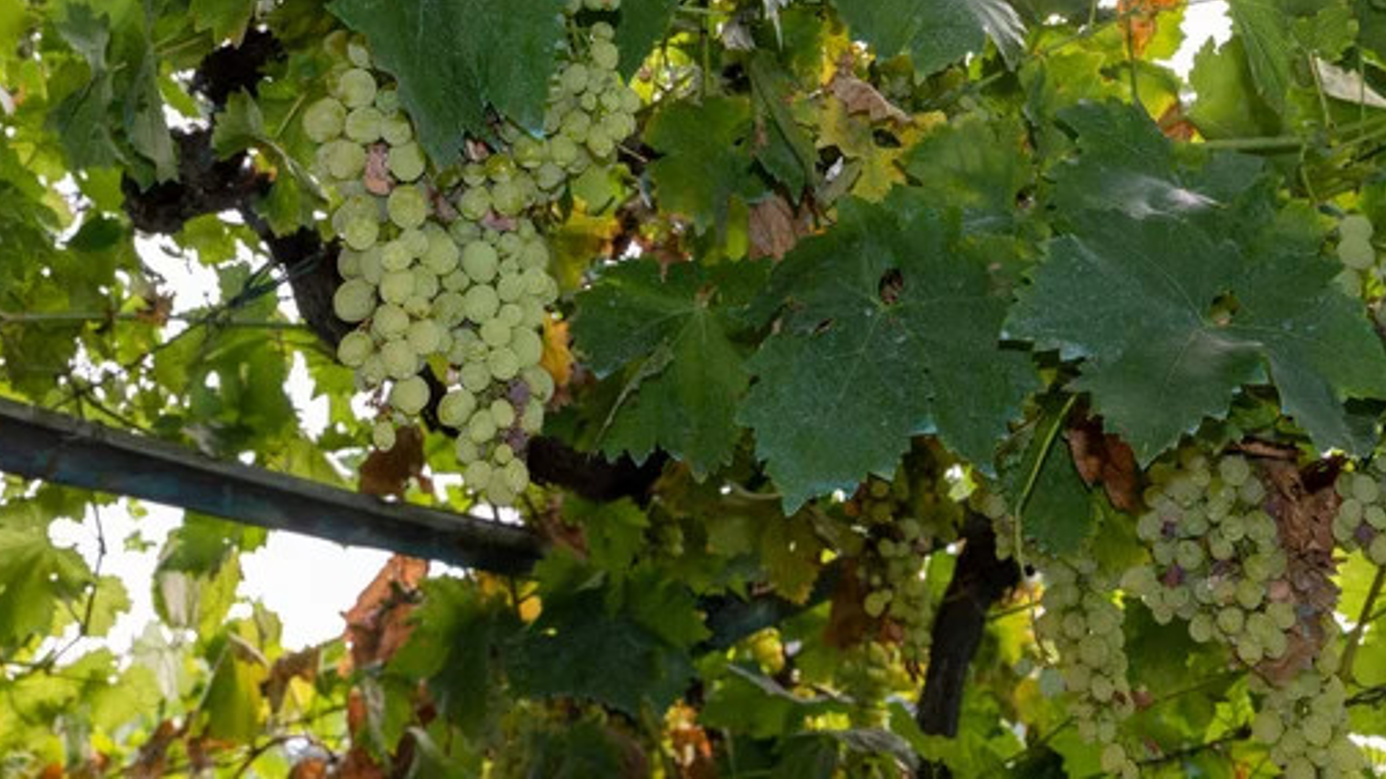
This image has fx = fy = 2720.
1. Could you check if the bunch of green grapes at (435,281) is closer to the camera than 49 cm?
no
